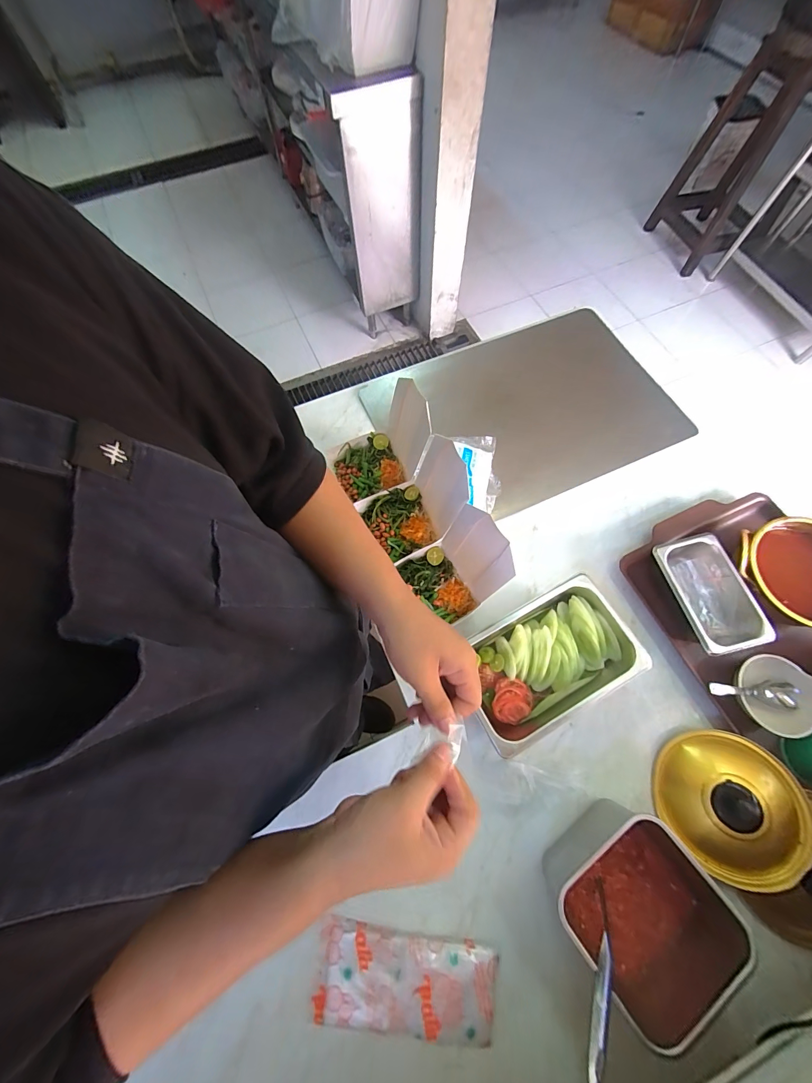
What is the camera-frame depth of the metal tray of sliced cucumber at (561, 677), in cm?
55.5
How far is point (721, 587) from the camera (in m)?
0.548
